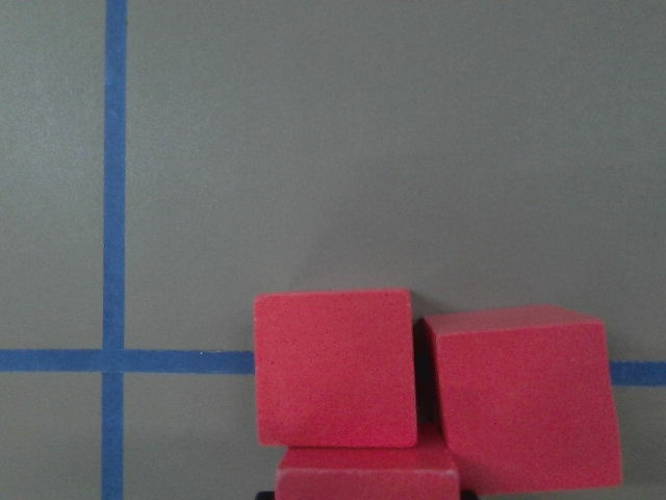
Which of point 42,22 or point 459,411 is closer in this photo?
point 459,411

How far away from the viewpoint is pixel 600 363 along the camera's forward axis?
146mm

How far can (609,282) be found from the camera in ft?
0.636

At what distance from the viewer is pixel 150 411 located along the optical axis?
0.695 ft

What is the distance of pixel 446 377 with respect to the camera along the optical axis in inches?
5.95

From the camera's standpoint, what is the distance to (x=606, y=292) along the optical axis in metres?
0.194

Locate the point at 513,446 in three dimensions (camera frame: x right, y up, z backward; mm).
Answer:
(55, -59, -148)

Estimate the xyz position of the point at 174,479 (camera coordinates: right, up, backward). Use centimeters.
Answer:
(-6.9, -9.9, -21.0)

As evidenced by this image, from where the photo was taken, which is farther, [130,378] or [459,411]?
[130,378]

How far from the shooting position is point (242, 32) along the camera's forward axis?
21.3 centimetres

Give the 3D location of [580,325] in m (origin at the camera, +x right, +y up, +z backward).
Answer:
(0.076, -0.022, -0.147)

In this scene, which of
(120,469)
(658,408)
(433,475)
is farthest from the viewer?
(120,469)

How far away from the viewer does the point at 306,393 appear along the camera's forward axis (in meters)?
0.155

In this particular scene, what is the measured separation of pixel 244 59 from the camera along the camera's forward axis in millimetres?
213

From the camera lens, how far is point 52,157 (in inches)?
8.67

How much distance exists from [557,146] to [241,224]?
13.6 cm

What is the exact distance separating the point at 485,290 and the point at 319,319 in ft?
0.262

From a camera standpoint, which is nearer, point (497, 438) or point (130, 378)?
point (497, 438)

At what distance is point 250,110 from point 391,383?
13.1cm

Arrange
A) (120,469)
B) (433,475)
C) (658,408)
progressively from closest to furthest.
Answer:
1. (433,475)
2. (658,408)
3. (120,469)

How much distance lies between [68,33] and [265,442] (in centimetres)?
20.1

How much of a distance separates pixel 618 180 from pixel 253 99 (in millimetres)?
156

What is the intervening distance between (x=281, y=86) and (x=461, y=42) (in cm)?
7.9
